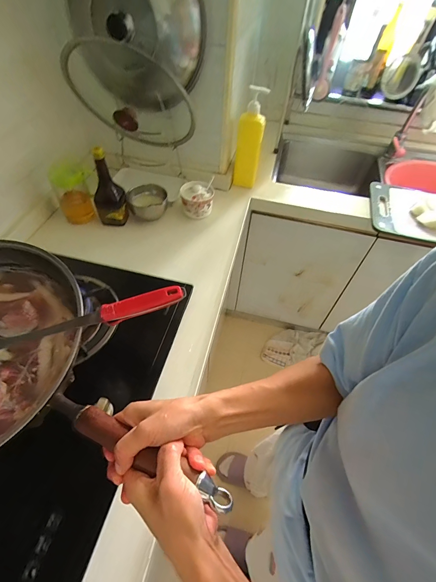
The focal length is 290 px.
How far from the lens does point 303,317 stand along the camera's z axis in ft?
4.64

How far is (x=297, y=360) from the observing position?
1.46 m

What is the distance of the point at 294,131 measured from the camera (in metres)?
1.27

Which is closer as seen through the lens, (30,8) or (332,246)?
(30,8)

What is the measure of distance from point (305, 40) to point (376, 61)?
18.31 inches

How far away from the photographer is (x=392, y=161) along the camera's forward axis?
120.7 cm

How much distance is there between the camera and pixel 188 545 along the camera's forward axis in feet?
0.78

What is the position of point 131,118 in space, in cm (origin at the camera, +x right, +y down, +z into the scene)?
(-21.1, -42.1, 70.4)

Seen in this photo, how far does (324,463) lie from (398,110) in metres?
1.37

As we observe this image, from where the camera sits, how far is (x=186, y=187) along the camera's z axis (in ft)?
2.77

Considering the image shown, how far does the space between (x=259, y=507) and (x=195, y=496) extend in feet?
3.73

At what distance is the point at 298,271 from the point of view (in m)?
1.17

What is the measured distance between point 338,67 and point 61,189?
1183 mm

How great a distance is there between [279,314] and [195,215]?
0.79m

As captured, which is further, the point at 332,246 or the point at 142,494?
the point at 332,246

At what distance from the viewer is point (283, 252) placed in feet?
3.68

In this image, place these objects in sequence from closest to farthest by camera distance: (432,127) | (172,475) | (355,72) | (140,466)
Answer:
(172,475)
(140,466)
(432,127)
(355,72)

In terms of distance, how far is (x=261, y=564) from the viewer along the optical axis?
0.61 m

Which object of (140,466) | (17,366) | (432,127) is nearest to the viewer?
(140,466)

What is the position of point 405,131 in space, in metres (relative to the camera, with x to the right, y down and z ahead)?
(0.770, -0.652, 1.180)

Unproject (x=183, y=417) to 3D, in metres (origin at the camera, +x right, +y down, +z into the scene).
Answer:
(-0.036, 0.131, 0.298)

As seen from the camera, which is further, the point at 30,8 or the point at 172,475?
the point at 30,8

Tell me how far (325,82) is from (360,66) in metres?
0.14
